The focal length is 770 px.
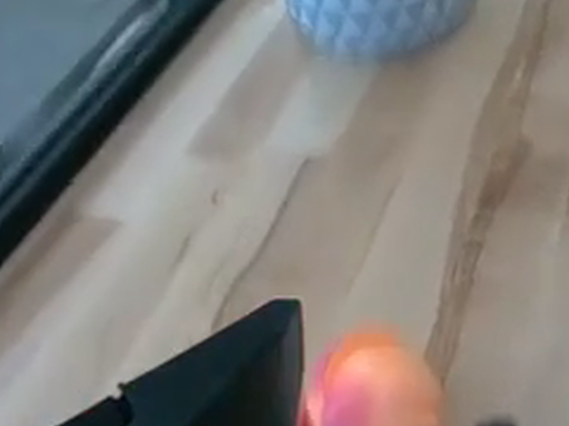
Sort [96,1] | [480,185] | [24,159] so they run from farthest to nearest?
[96,1], [24,159], [480,185]

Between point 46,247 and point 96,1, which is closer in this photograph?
point 46,247

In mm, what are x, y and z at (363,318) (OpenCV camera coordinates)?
(38, 50, 362)

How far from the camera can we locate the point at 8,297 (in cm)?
42.4

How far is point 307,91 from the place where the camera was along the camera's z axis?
49.9cm

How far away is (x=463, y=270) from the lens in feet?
1.202

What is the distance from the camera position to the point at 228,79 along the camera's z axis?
0.527 metres

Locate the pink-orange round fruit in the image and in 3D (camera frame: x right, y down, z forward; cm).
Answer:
(373, 410), at (3.4, 7.4, 28.5)

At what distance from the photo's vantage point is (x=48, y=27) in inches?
98.93

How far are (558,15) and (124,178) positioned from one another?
11.84 inches

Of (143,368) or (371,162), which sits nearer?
(143,368)

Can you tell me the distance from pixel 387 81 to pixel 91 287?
8.45 inches

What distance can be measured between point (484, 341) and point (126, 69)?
0.318 meters

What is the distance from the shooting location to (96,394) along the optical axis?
366mm

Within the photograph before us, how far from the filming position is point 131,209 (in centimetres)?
45.4

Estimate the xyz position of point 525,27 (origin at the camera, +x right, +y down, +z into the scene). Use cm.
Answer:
(16.1, -12.5, 49.5)

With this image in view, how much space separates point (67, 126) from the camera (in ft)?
1.650

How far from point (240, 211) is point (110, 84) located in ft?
0.515
